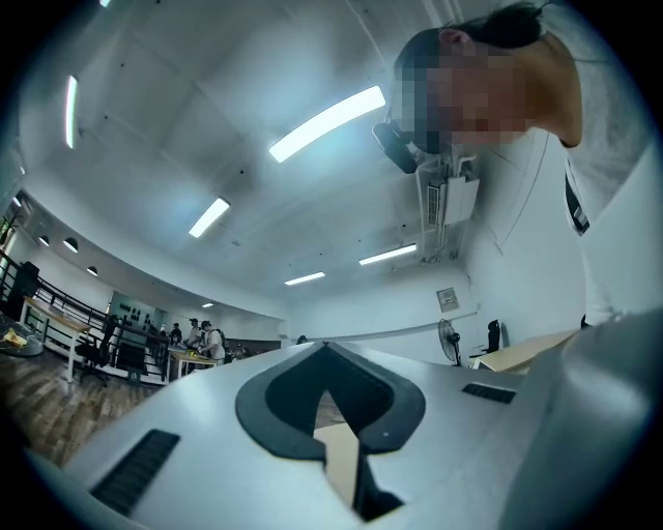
Q1. I want to know how far the surface at (303, 175) is from the camera. (in metres)
A1. 2.32

Q2. Estimate the camera's range to the surface at (308, 237). (in metres)
A2. 3.47

Q3. Estimate the camera's range to the surface at (322, 144). (in metres)
A3. 1.90

Q4. At what distance from the camera does the surface at (426, 339) appear, in metres?
A4. 3.22

Q5. Is the surface at (383, 181) nearer the camera than the surface at (465, 189), or is it the reverse?
A5. surface at (465, 189)

Q6. At what distance from the camera does the surface at (225, 286) appear, in metres?
A6. 3.69

